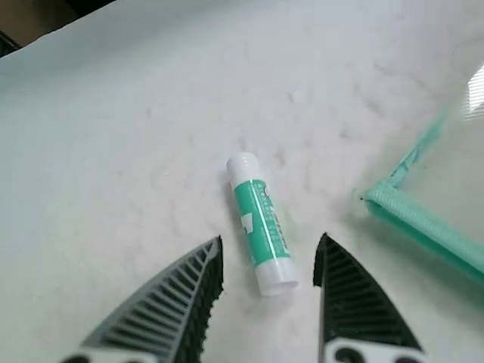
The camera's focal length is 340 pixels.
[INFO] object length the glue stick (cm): 8.9
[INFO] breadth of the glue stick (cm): 2.1
